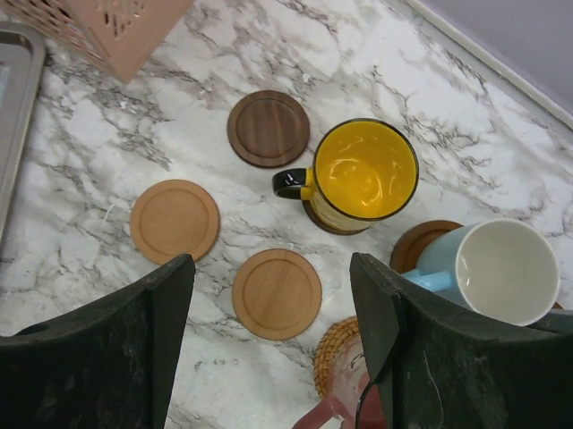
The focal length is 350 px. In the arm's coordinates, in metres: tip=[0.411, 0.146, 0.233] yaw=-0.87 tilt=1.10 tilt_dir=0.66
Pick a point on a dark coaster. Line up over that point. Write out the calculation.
Dark coaster: at (267, 125)
Going straight down, the gripper lands at: (264, 278)
Error right in the picture ≈ 0.003 m
Error up in the picture ≈ 0.165 m
Picture right, in the arm's axes = (cos(yaw), sin(yaw)) = (cos(-0.87), sin(-0.87)) = (0.645, -0.764)
Picture up, in the arm's axes = (-sin(yaw), cos(yaw)) = (0.764, 0.645)
Move = error right * picture right + error up * picture up = 0.003 * (0.645, -0.764) + 0.165 * (0.764, 0.645) = (0.128, 0.104) m
Goal = tip + move = (0.411, 0.146) + (0.128, 0.104) = (0.539, 0.250) m
Length of the move = sqrt(0.128^2 + 0.104^2) = 0.165 m
Lined up already (within 0.02 m)? 0.165 >= 0.02, so no
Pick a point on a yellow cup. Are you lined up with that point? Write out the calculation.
Yellow cup: at (361, 180)
Going straight down, the gripper lands at: (264, 278)
Error right in the picture ≈ 0.100 m
Error up in the picture ≈ 0.100 m
Picture right, in the arm's axes = (cos(yaw), sin(yaw)) = (cos(-0.87), sin(-0.87)) = (0.645, -0.764)
Picture up, in the arm's axes = (-sin(yaw), cos(yaw)) = (0.764, 0.645)
Move = error right * picture right + error up * picture up = 0.100 * (0.645, -0.764) + 0.100 * (0.764, 0.645) = (0.141, -0.012) m
Goal = tip + move = (0.411, 0.146) + (0.141, -0.012) = (0.552, 0.134) m
Length of the move = sqrt(0.141^2 + (-0.012)^2) = 0.142 m
Lined up (within 0.02 m)? 0.142 >= 0.02, so no
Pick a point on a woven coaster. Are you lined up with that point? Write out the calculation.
Woven coaster: at (345, 330)
Going straight down, the gripper lands at: (264, 278)
Error right in the picture ≈ 0.080 m
Error up in the picture ≈ -0.051 m
Picture right, in the arm's axes = (cos(yaw), sin(yaw)) = (cos(-0.87), sin(-0.87)) = (0.645, -0.764)
Picture up, in the arm's axes = (-sin(yaw), cos(yaw)) = (0.764, 0.645)
Move = error right * picture right + error up * picture up = 0.080 * (0.645, -0.764) + (-0.051) * (0.764, 0.645) = (0.013, -0.094) m
Goal = tip + move = (0.411, 0.146) + (0.013, -0.094) = (0.424, 0.052) m
Length of the move = sqrt(0.013^2 + (-0.094)^2) = 0.095 m
Lined up (within 0.02 m)? 0.095 >= 0.02, so no
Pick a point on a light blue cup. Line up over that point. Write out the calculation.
Light blue cup: at (494, 267)
Going straight down, the gripper lands at: (264, 278)
Error right in the picture ≈ 0.210 m
Error up in the picture ≈ 0.006 m
Picture right, in the arm's axes = (cos(yaw), sin(yaw)) = (cos(-0.87), sin(-0.87)) = (0.645, -0.764)
Picture up, in the arm's axes = (-sin(yaw), cos(yaw)) = (0.764, 0.645)
Move = error right * picture right + error up * picture up = 0.210 * (0.645, -0.764) + 0.006 * (0.764, 0.645) = (0.140, -0.157) m
Goal = tip + move = (0.411, 0.146) + (0.140, -0.157) = (0.551, -0.011) m
Length of the move = sqrt(0.140^2 + (-0.157)^2) = 0.210 m
Lined up already (within 0.02 m)? 0.210 >= 0.02, so no
